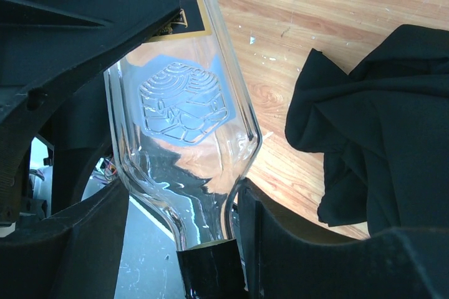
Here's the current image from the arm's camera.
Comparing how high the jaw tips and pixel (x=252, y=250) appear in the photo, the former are higher.
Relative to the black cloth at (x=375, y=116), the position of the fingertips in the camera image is lower.
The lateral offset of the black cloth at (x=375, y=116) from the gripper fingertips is 16.6 cm right.
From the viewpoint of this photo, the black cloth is 23.7 cm away.
